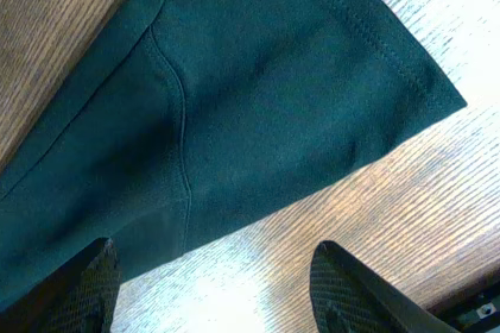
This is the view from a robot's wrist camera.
Prompt: my fingertips and the cuff @ (x=314, y=60): how far apart (centimetres)? Round it.
Response: 10 centimetres

